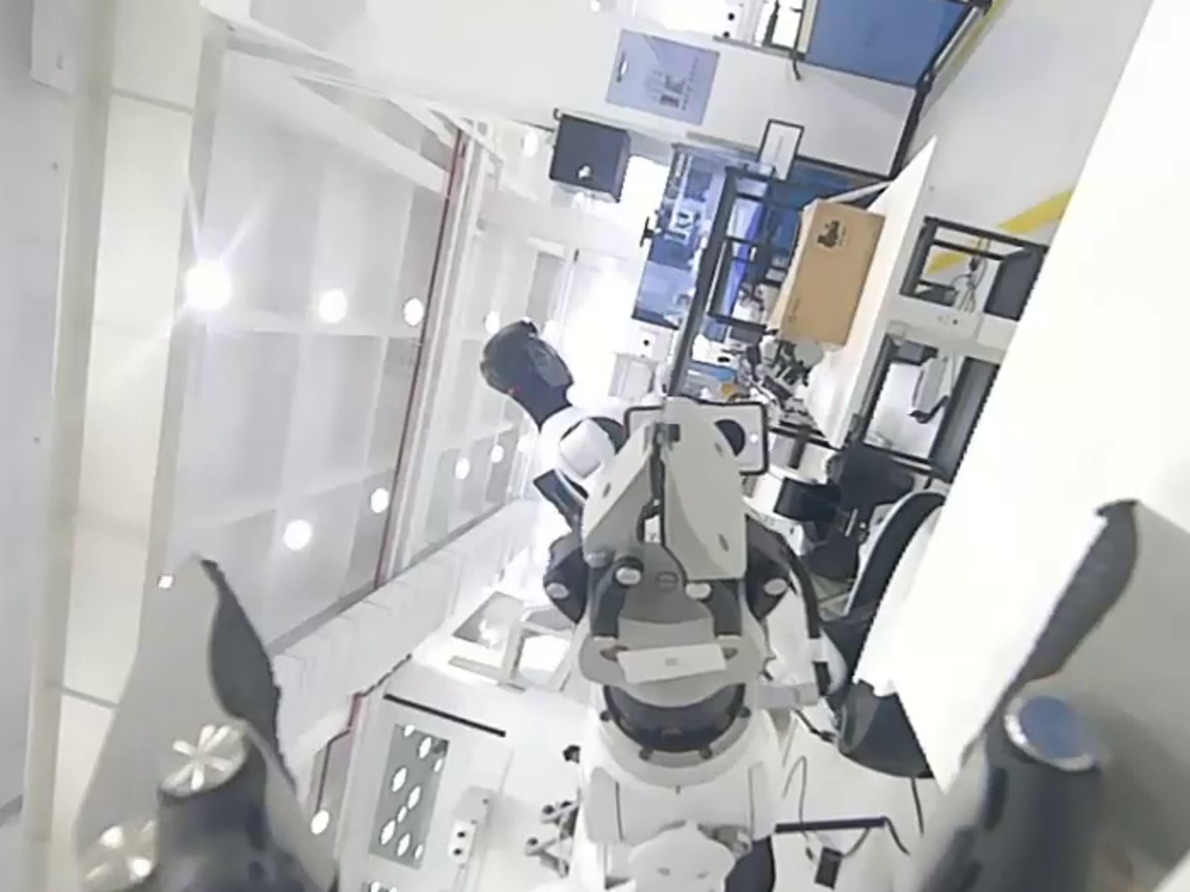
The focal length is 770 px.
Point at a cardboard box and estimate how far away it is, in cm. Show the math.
Pixel: (819, 300)
Endpoints: (808, 341), (848, 204)
Apparent size = √((848 − 808)² + (341 − 204)²) = 143 px
Physical size ≈ 32.8 cm
Distance = focal length × physical size / apparent size = 770 × 32.8 / 143 = 176.6 cm
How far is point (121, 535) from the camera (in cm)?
342.2
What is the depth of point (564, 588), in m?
0.26
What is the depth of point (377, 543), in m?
5.39
